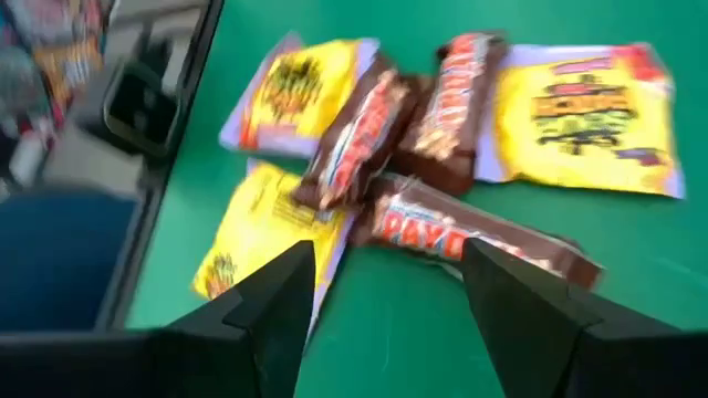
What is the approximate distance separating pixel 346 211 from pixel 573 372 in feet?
0.40

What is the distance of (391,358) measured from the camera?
6.11 inches

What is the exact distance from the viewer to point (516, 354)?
0.249 ft

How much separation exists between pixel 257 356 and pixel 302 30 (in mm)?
238

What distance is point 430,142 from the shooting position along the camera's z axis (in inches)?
6.51

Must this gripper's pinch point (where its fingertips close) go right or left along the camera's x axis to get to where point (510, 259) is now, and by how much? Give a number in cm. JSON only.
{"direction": "right", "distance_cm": 2.8}

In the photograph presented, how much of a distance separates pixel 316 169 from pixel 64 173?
6.162 feet

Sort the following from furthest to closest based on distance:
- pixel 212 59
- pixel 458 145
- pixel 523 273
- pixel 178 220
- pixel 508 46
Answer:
1. pixel 212 59
2. pixel 178 220
3. pixel 508 46
4. pixel 458 145
5. pixel 523 273

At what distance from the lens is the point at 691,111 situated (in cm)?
15.5

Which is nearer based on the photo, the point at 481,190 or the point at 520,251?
the point at 520,251

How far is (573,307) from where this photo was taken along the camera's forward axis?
0.06 m

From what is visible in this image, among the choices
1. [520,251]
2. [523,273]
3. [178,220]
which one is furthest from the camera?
[178,220]

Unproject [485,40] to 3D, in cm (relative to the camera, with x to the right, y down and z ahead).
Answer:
(6.5, -7.8, 17.5)

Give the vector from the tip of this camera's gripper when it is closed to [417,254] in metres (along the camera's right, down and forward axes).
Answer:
(0.017, 0.005, 0.041)

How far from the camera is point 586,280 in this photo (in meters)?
0.13

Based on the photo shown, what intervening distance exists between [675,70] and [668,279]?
98mm

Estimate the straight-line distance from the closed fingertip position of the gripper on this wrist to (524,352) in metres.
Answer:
0.05

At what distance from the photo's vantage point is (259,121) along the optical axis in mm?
202

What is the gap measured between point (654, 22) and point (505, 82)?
0.08 meters

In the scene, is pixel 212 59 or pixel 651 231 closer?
pixel 651 231

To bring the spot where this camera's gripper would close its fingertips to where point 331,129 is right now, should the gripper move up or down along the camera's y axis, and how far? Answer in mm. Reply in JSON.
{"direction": "up", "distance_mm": 51}

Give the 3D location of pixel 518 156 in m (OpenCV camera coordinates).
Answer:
(0.077, -0.019, 0.165)

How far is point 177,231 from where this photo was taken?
0.710 ft

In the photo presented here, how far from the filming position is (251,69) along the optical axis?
24.9 centimetres

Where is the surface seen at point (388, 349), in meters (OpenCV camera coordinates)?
(0.016, 0.066, 0.157)

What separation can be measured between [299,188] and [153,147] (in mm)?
116

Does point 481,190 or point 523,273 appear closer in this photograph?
point 523,273
